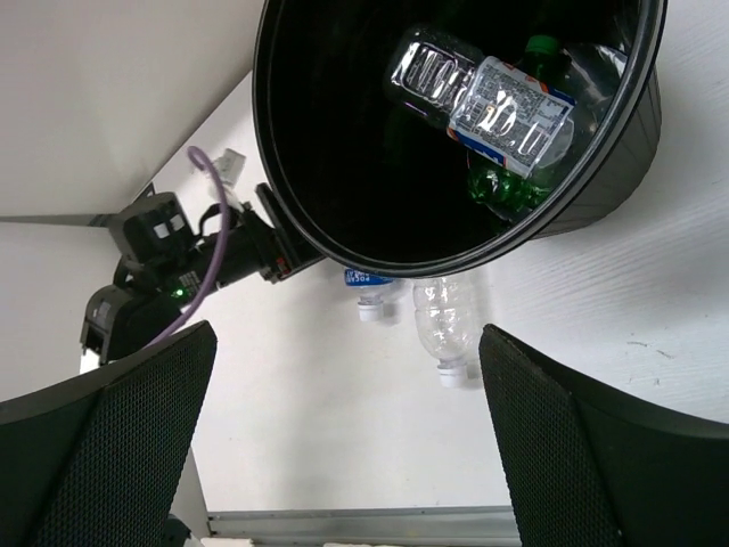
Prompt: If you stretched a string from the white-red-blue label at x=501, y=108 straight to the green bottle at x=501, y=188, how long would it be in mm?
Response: I get 106 millimetres.

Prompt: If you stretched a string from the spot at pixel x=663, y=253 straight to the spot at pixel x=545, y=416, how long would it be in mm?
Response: I get 373 millimetres.

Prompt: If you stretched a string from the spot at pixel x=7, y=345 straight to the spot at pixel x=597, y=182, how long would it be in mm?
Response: I get 1008 millimetres.

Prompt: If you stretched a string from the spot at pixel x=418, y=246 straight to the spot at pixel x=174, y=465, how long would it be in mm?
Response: I get 203 millimetres.

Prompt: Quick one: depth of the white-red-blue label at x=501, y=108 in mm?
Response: The depth is 318 millimetres.

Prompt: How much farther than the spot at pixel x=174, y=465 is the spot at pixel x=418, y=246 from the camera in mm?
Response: Something like 170 millimetres.

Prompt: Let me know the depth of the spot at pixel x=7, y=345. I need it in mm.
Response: Roughly 830 millimetres from the viewpoint.

